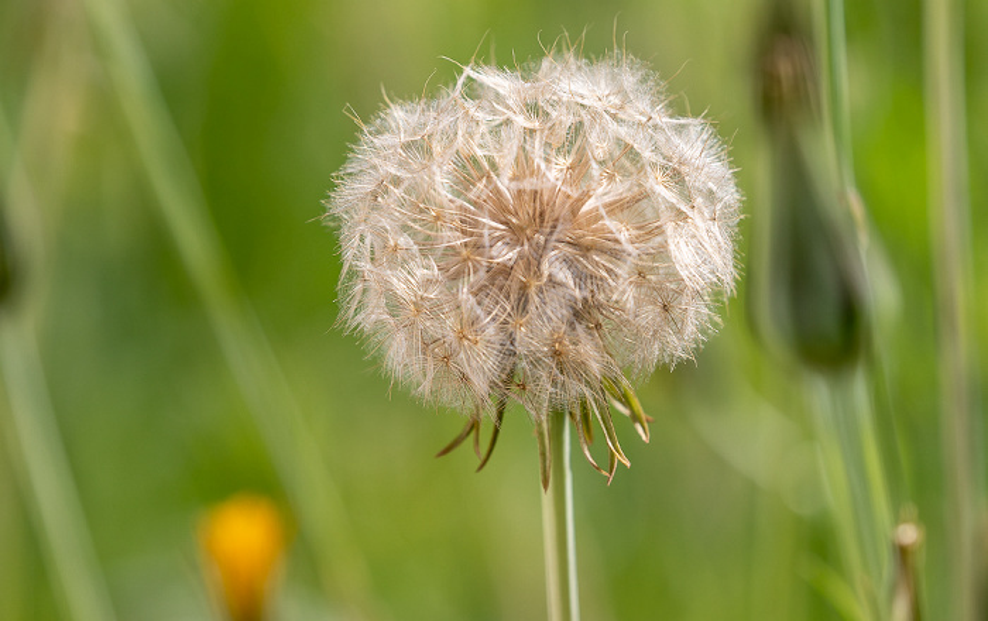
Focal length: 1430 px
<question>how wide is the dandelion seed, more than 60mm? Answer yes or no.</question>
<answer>Yes.</answer>
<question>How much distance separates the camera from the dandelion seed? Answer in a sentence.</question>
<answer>Its depth is about 255mm.</answer>
